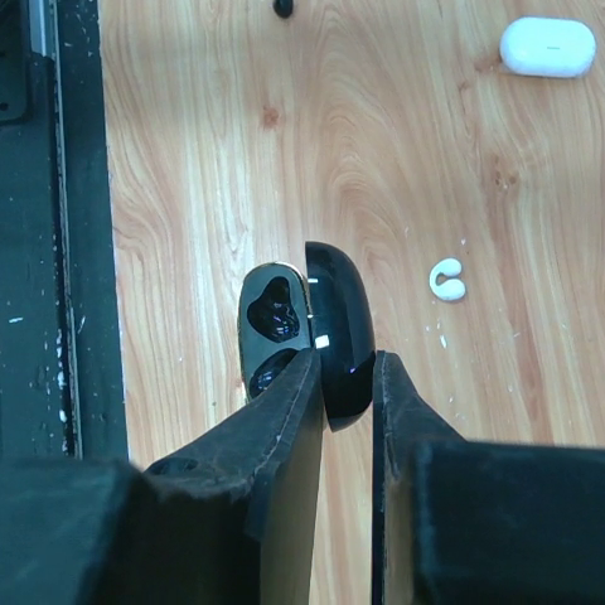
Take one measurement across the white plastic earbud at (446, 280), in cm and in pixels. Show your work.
Actual size ≈ 2.7 cm
Endpoints: (442, 260), (450, 300)
Size in pixels = √((450 − 442)² + (300 − 260)²) = 41 px
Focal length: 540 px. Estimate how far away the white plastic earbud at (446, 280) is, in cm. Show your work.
Distance from the camera = focal length × actual size / size in pixels = 540 × 2.7 / 41 = 35.6 cm
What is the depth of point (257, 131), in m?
0.38
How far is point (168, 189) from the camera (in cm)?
37.3
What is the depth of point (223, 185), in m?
0.38
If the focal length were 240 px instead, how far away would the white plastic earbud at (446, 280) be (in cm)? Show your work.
Distance from the camera = focal length × actual size / size in pixels = 240 × 2.7 / 41 = 15.8 cm
